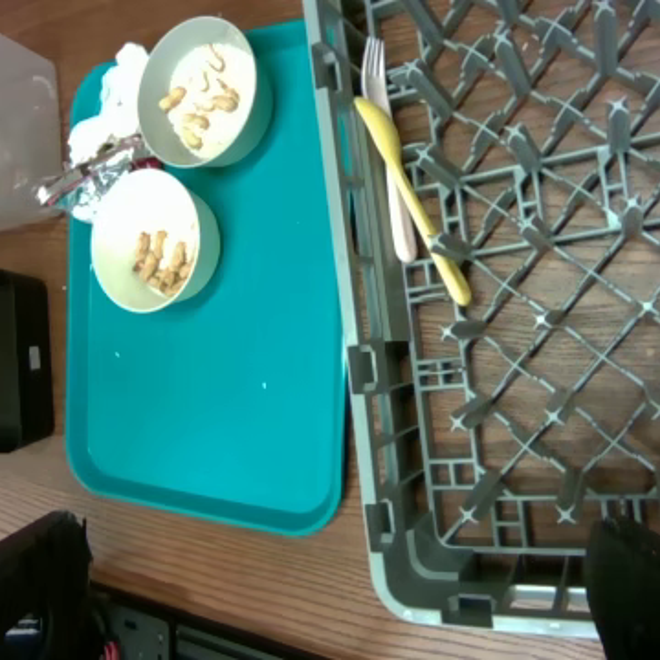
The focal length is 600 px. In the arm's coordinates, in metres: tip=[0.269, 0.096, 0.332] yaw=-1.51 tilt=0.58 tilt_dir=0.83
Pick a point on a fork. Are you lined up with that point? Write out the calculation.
Fork: at (374, 92)
Spot straight below the gripper: (544, 371)
Error right in the image ≈ -0.113 m
Error up in the image ≈ 0.193 m
Image right, in the arm's axes = (cos(yaw), sin(yaw)) = (cos(-1.51), sin(-1.51)) = (0.061, -0.998)
Image up, in the arm's axes = (-sin(yaw), cos(yaw)) = (0.998, 0.061)
Move = error right × image right + error up × image up = -0.113 × (0.061, -0.998) + 0.193 × (0.998, 0.061) = (0.186, 0.125) m
Goal = tip + move = (0.269, 0.096) + (0.186, 0.125) = (0.455, 0.221) m
Distance to move = √(0.186² + 0.125²) = 0.224 m
Lined up (within 0.02 m)? 0.224 ≥ 0.02, so no
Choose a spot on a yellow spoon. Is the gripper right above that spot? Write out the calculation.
Yellow spoon: at (384, 134)
Spot straight below the gripper: (544, 371)
Error right in the image ≈ -0.099 m
Error up in the image ≈ 0.155 m
Image right, in the arm's axes = (cos(yaw), sin(yaw)) = (cos(-1.51), sin(-1.51)) = (0.061, -0.998)
Image up, in the arm's axes = (-sin(yaw), cos(yaw)) = (0.998, 0.061)
Move = error right × image right + error up × image up = -0.099 × (0.061, -0.998) + 0.155 × (0.998, 0.061) = (0.149, 0.108) m
Goal = tip + move = (0.269, 0.096) + (0.149, 0.108) = (0.418, 0.204) m
Distance to move = √(0.149² + 0.108²) = 0.184 m
Lined up (within 0.02 m)? 0.184 ≥ 0.02, so no
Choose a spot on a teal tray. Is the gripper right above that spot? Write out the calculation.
Teal tray: at (204, 395)
Spot straight below the gripper: (544, 371)
Error right in the image ≈ -0.287 m
Error up in the image ≈ -0.036 m
Image right, in the arm's axes = (cos(yaw), sin(yaw)) = (cos(-1.51), sin(-1.51)) = (0.061, -0.998)
Image up, in the arm's axes = (-sin(yaw), cos(yaw)) = (0.998, 0.061)
Move = error right × image right + error up × image up = -0.287 × (0.061, -0.998) + (-0.036) × (0.998, 0.061) = (-0.053, 0.284) m
Goal = tip + move = (0.269, 0.096) + (-0.053, 0.284) = (0.216, 0.380) m
Distance to move = √((-0.053)² + 0.284²) = 0.289 m
Lined up (within 0.02 m)? 0.289 ≥ 0.02, so no
